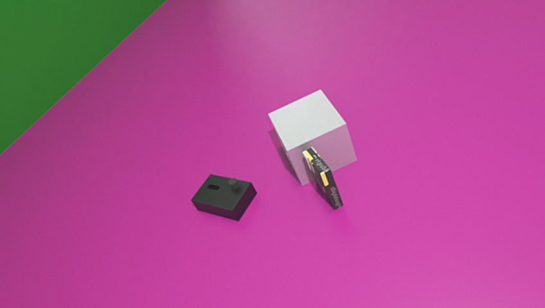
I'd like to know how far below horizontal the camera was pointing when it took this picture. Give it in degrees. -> 39°
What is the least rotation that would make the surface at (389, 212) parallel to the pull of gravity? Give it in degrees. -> 90°
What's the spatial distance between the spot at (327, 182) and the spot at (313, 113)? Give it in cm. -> 10.3 centimetres
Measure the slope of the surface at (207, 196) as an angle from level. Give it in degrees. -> 0°
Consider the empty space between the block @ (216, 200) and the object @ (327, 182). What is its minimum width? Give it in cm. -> 7.7 centimetres
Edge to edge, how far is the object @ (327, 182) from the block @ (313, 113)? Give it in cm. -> 1.2 centimetres
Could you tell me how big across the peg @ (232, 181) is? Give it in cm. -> 1.1 centimetres
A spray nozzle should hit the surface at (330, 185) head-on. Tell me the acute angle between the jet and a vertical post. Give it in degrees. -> 90°
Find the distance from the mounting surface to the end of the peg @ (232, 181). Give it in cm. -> 0.9 centimetres
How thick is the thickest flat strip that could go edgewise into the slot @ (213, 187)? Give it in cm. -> 0.7 centimetres
